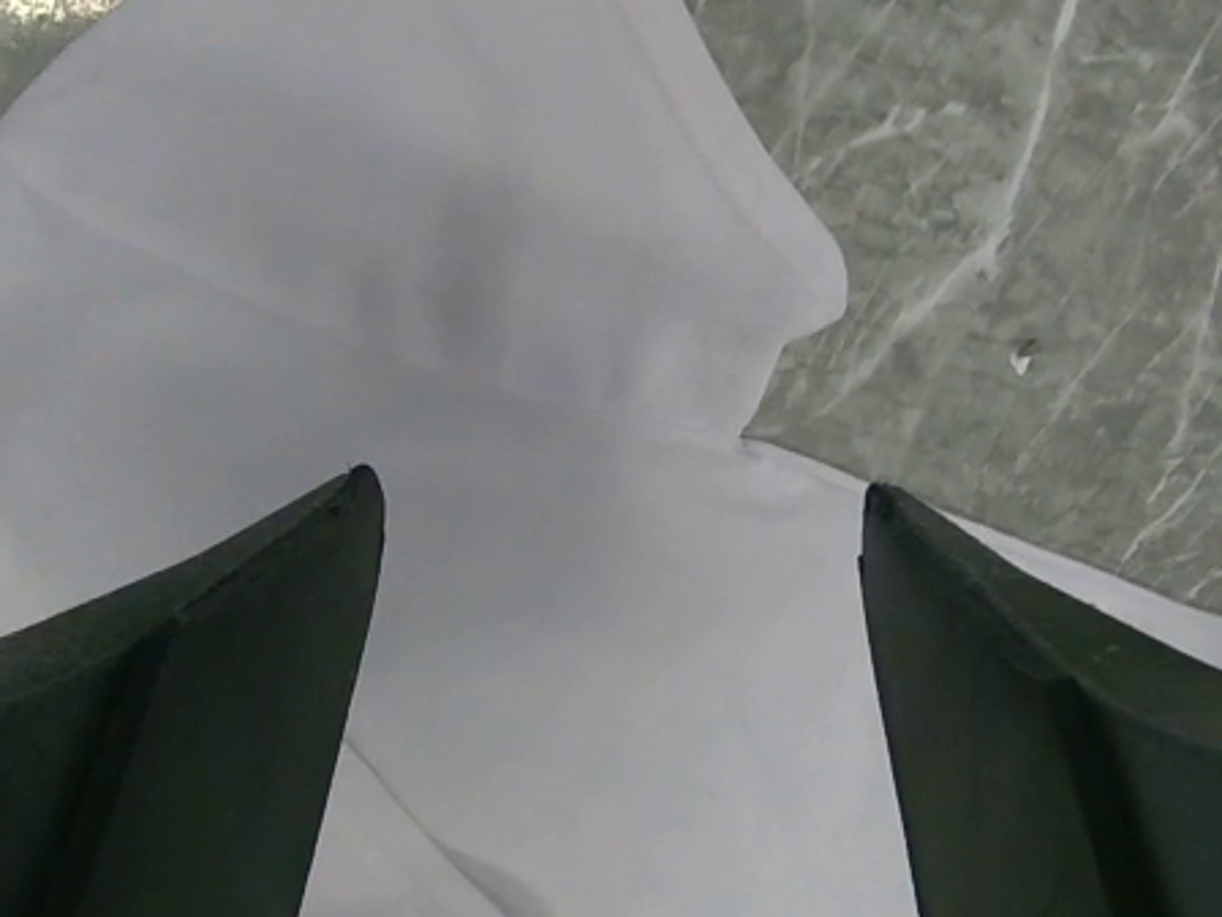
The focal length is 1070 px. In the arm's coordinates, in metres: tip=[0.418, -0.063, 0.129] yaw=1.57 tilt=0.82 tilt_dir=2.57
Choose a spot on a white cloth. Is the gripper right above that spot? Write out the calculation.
White cloth: pixel (338, 210)
Where the gripper would land: (395, 358)
Error right in the picture ≈ -0.012 m
Error up in the picture ≈ 0.035 m
Picture right, in the arm's axes = (cos(yaw), sin(yaw)) = (cos(1.57), sin(1.57)) = (0.001, 1.000)
Picture up, in the arm's axes = (-sin(yaw), cos(yaw)) = (-1.000, 0.001)
Move = error right × picture right + error up × picture up = -0.012 × (0.001, 1.000) + 0.035 × (-1.000, 0.001) = (-0.035, -0.012) m
Target = tip + move = (0.418, -0.063) + (-0.035, -0.012) = (0.383, -0.075) m
Distance to move = √((-0.035)² + (-0.012)²) = 0.037 m
Lined up (within 0.02 m)? 0.037 ≥ 0.02, so no
